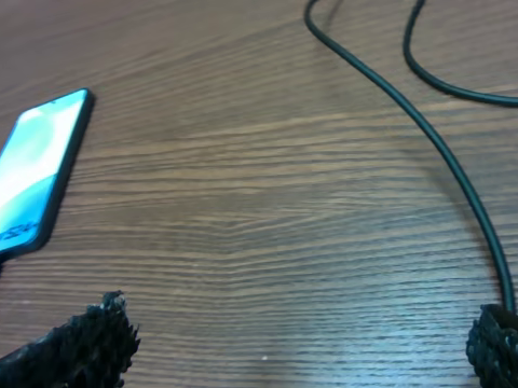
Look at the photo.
Straight-line range from the fingertips to the phone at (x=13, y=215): 25.2 centimeters.
